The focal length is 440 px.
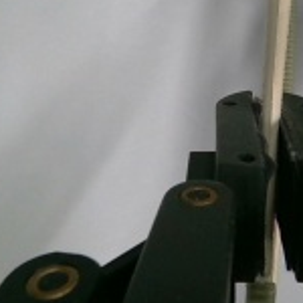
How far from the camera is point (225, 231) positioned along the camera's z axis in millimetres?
67

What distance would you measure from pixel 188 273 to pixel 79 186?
0.451 ft

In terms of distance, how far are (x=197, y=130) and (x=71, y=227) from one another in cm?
7.4

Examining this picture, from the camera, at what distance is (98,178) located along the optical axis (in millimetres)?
196

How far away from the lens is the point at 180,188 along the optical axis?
0.258 ft

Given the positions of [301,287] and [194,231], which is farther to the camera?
[301,287]

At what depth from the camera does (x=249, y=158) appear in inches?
3.42

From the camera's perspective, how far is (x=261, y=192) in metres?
0.082

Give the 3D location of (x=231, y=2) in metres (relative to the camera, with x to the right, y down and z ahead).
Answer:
(0.046, -0.086, 0.246)

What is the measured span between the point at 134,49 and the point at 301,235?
156 millimetres

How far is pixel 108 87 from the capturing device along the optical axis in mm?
208

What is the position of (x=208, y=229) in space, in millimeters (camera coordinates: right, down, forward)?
(9, 12, 67)

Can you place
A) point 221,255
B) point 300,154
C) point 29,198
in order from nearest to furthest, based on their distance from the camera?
point 221,255 → point 300,154 → point 29,198

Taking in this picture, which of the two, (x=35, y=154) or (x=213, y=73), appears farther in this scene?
(x=213, y=73)

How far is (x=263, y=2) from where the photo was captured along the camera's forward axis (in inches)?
10.00

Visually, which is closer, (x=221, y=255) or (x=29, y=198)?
(x=221, y=255)

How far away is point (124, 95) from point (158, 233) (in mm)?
147

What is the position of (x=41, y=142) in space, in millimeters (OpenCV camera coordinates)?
(-44, -4, 193)

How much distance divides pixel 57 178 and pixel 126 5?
9.4cm

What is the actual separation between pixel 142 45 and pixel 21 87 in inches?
2.38

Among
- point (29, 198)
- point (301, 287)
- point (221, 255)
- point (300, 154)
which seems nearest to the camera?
point (221, 255)

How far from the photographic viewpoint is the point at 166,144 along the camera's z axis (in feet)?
0.688

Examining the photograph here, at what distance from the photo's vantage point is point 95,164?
197mm
